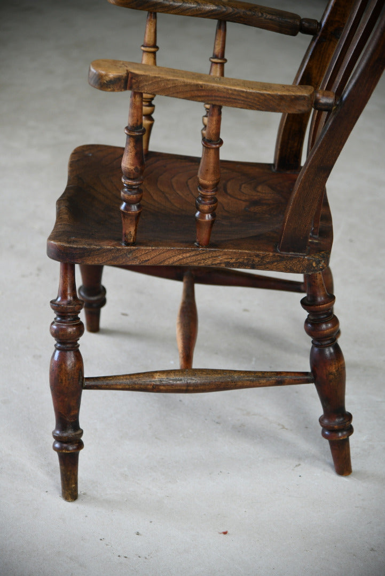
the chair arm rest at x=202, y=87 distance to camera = 1.4 m
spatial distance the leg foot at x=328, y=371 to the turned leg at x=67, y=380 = 0.4 m
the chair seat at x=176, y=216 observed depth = 1.7 m
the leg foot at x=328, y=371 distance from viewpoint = 1.7 m
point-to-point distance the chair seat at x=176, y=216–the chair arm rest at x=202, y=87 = 0.3 m
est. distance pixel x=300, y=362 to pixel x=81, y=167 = 0.6 m
